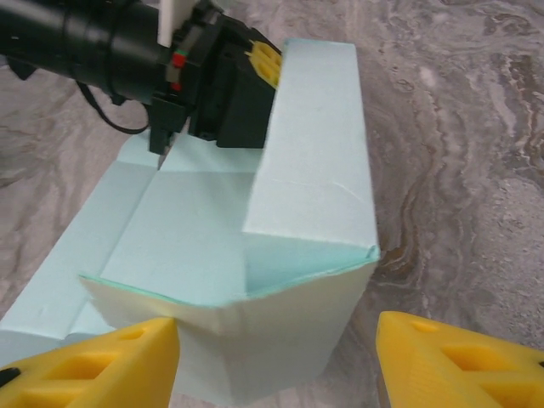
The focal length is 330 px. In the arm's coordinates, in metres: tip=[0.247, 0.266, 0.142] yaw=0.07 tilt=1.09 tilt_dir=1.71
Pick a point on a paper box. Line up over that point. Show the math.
Paper box: pixel (250, 246)
Where the gripper would land: (276, 330)
Offset right in the picture ≈ -0.006 m
Offset up in the picture ≈ 0.020 m
Picture right, in the arm's axes = (cos(yaw), sin(yaw)) = (cos(0.07), sin(0.07)) = (0.998, 0.070)
Picture up, in the arm's axes = (-sin(yaw), cos(yaw)) = (-0.070, 0.998)
Move = offset right × picture right + offset up × picture up = -0.006 × (0.998, 0.070) + 0.020 × (-0.070, 0.998) = (-0.007, 0.020) m
New position = tip + move = (0.247, 0.266) + (-0.007, 0.020) = (0.240, 0.286) m
Length of the move = √((-0.007)² + 0.020²) = 0.021 m
Lined up already (within 0.02 m)? 0.021 ≥ 0.02, so no
